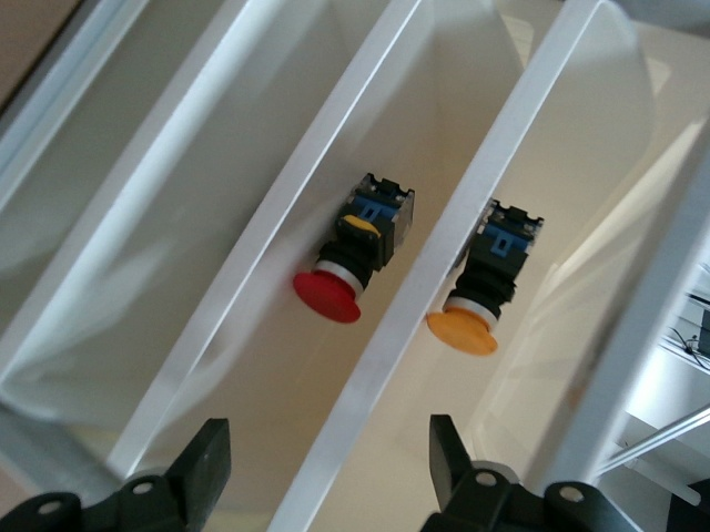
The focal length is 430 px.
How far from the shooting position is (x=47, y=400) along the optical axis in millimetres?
185

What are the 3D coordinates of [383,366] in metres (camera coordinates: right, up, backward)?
(0.008, -0.032, -0.145)

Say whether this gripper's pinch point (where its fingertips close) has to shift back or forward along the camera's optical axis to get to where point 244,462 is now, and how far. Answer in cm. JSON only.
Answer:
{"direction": "forward", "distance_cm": 4.4}

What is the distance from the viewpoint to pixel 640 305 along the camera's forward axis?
0.432 ft

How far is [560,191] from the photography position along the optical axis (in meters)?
0.284

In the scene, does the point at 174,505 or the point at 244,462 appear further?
the point at 244,462

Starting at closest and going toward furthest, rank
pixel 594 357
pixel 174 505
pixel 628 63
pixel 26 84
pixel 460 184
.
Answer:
pixel 174 505 < pixel 594 357 < pixel 460 184 < pixel 628 63 < pixel 26 84

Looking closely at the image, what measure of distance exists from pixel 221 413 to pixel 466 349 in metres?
0.128

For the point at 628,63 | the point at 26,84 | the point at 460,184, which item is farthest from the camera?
the point at 26,84

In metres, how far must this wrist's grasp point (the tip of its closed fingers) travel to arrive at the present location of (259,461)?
0.072

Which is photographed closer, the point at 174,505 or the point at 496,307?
the point at 174,505

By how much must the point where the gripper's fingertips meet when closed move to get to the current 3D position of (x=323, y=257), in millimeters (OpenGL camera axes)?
(-7, 69, -49)

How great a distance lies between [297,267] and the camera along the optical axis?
0.206m

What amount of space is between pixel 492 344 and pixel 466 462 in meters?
0.103

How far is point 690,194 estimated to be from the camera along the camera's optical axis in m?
0.137

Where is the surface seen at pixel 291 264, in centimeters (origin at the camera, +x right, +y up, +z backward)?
(-3.1, 0.3, -19.8)

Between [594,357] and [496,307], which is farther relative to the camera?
[496,307]

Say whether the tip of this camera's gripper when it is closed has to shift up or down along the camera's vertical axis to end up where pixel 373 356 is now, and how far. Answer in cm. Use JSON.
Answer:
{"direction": "up", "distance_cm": 3.3}

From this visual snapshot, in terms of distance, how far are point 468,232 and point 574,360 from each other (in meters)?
0.058

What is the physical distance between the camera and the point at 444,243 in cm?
15.2

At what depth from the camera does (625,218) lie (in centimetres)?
21.6

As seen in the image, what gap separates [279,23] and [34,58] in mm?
122

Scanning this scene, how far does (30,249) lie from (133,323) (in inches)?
2.74

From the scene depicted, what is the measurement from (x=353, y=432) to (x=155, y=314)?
0.139 m

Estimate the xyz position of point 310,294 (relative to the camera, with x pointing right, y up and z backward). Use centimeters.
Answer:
(-2.4, -1.2, -21.1)

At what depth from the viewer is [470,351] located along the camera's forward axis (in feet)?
0.756

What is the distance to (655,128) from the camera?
20.8 cm
